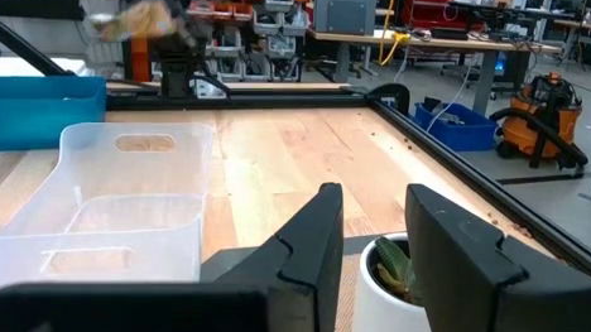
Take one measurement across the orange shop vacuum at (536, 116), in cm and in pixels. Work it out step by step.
True size ~ 53.2 cm
Edges: (533, 81), (541, 160)
Apparent size = sqrt((541 - 533)**2 + (160 - 81)**2) = 79 px
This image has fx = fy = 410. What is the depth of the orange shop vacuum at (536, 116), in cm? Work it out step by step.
Depth = focal length * true size / apparent size = 410 * 53.2 / 79 = 276.1 cm
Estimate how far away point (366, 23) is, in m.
2.421
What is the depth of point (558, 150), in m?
2.681
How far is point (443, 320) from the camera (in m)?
0.080
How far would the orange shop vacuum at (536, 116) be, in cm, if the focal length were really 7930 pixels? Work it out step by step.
Depth = focal length * true size / apparent size = 7930 * 53.2 / 79 = 5340.2 cm
